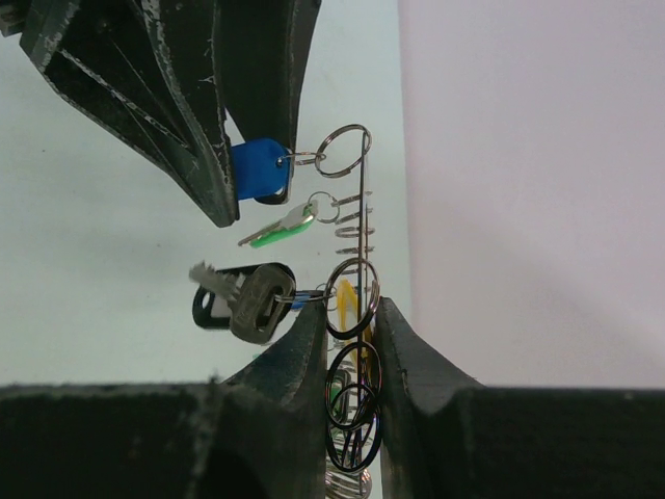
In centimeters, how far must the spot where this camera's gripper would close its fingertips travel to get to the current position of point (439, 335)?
62.9

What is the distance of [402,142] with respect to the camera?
0.763 meters

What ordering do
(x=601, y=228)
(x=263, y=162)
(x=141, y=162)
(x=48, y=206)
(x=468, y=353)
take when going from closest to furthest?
(x=263, y=162) < (x=48, y=206) < (x=141, y=162) < (x=601, y=228) < (x=468, y=353)

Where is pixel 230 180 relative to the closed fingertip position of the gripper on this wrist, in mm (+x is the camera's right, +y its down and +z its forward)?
(-44, -43, 14)

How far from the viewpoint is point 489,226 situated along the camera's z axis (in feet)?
2.262

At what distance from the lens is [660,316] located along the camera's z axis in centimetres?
55.5

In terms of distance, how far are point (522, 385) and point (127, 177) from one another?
23.61 inches

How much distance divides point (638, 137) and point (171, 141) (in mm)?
627

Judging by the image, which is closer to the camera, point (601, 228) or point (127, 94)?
point (127, 94)

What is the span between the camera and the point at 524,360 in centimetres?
65.8

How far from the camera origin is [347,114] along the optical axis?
24.79 inches

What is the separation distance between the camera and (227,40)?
16.6 cm

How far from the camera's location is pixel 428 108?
75.0 centimetres

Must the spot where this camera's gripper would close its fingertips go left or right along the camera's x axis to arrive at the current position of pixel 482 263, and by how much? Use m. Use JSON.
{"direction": "right", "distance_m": 0.231}

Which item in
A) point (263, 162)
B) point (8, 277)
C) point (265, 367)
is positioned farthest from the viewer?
point (8, 277)

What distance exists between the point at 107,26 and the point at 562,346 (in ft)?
2.183

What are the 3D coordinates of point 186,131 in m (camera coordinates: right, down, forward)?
(-0.048, -0.039, 0.151)

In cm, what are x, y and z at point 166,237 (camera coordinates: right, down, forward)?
(-14.3, -1.0, 39.6)

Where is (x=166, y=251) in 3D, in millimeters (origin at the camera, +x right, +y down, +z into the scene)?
(-143, 1, 395)

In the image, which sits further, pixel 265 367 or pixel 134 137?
pixel 134 137

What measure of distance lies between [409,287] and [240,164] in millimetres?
614

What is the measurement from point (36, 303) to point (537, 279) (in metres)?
0.606

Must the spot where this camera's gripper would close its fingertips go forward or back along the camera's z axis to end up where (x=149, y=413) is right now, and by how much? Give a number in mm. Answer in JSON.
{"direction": "back", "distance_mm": 115}

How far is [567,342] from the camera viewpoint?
622mm

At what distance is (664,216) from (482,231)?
0.788 ft

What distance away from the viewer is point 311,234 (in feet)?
1.823

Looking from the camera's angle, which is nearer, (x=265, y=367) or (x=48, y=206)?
(x=265, y=367)
